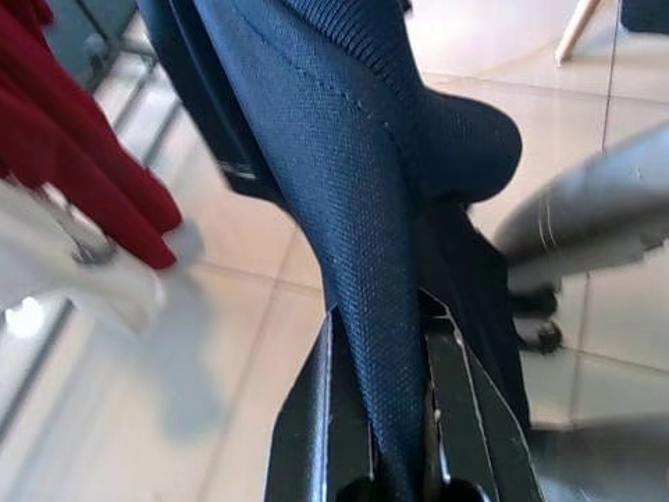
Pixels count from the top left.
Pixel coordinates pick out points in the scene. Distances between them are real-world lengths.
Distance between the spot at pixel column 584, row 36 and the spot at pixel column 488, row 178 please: 1289 millimeters.
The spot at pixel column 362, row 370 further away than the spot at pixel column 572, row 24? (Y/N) N.
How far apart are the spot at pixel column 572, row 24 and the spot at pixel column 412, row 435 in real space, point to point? 1241 millimeters.
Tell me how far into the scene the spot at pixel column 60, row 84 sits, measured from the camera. 718 millimeters.
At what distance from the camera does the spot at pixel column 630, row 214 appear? 453 millimeters.
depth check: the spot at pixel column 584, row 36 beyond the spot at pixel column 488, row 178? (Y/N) Y.
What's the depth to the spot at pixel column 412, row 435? 73 millimeters.
